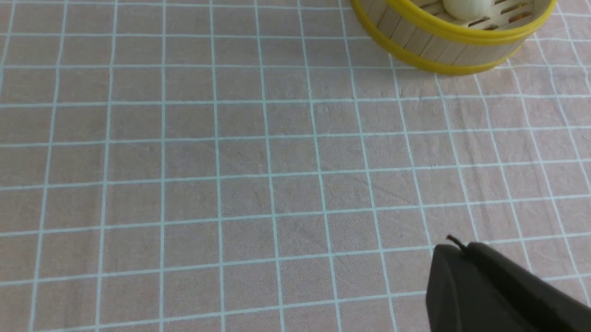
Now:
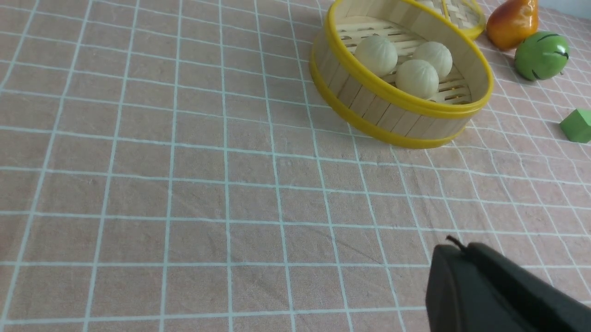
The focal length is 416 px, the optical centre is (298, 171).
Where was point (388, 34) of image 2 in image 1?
out of view
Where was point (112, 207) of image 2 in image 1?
[169, 171]
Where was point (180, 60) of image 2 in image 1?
[213, 5]
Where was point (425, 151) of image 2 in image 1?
[475, 76]
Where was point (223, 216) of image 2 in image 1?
[266, 171]
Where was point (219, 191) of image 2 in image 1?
[261, 146]
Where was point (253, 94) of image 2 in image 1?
[289, 34]
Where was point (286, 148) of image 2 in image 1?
[323, 93]
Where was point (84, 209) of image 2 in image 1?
[146, 175]
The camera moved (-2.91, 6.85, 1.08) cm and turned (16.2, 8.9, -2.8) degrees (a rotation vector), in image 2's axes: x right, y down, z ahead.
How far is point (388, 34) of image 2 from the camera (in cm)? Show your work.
Same point in image 1: out of view, so can't triangulate
Estimated depth ≈ 58.6 cm
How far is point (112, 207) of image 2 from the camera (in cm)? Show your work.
Same point in image 1: (169, 171)
Lens distortion: small
With the camera's turn undone = (169, 171) rotated by (-16.2, -8.9, 2.8) degrees = (84, 287)
Parallax in y = 287 − 207 = 80 px
Pixels from centre = 287 − 171 = 116 px
Depth = (focal length × move down − pixels from centre × move ahead) / parallax = (416 × 6.85 − 116 × 1.08) / 80 = (2849.6 − 125.28) / 80 = 2724.32 / 80 = 34.1 cm
